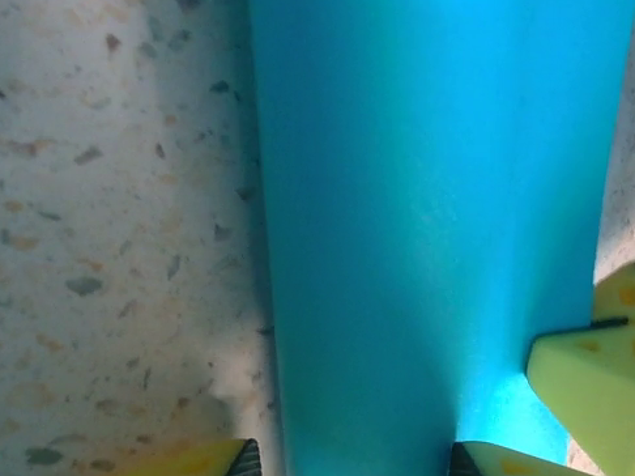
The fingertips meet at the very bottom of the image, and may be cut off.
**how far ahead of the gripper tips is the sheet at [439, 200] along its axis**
0.007 m.

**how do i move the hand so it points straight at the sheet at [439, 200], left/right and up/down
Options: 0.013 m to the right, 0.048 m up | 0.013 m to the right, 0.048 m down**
0.013 m to the right, 0.048 m up

